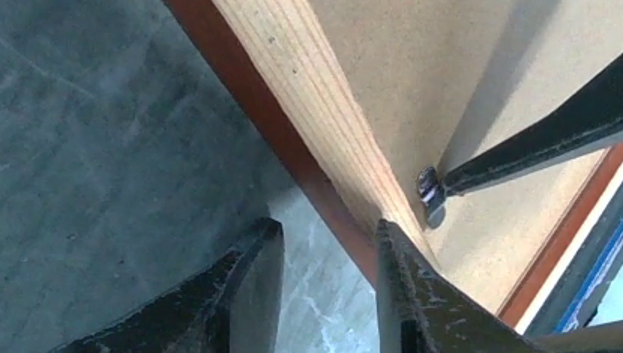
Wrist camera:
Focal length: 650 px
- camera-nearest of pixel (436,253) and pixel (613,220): Pixel (436,253).
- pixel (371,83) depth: 145 mm.
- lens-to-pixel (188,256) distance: 138 mm.
